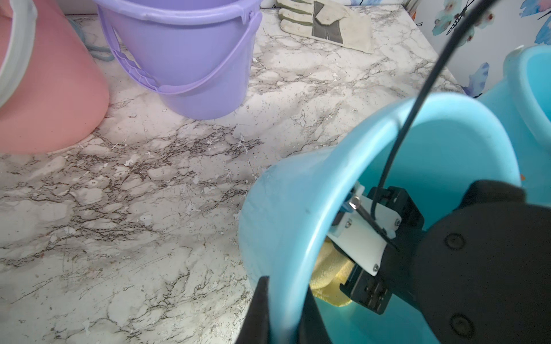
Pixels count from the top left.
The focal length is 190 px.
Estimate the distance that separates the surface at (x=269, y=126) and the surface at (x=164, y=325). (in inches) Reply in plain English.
11.9 in
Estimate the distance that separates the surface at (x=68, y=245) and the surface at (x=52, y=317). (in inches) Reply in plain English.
2.8 in
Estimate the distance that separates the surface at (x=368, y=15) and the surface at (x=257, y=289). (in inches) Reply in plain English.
26.7 in
